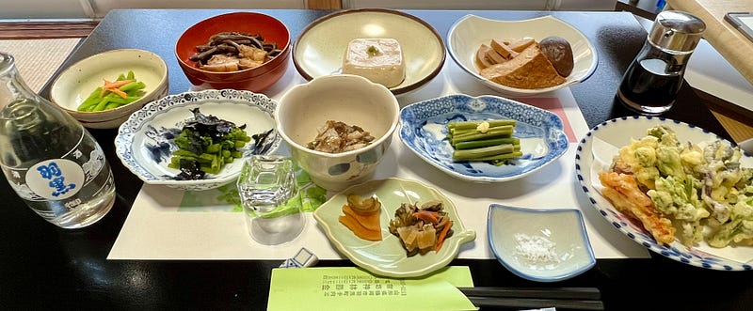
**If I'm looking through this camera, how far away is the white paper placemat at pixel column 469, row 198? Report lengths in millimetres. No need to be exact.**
I'd say 528 millimetres.

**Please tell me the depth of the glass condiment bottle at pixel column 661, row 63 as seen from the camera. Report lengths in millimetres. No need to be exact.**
Close to 599 millimetres.

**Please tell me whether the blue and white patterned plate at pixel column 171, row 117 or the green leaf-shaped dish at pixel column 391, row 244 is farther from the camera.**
The blue and white patterned plate is deeper.

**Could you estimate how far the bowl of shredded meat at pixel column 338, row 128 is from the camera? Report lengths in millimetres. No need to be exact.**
I'd estimate 543 millimetres.

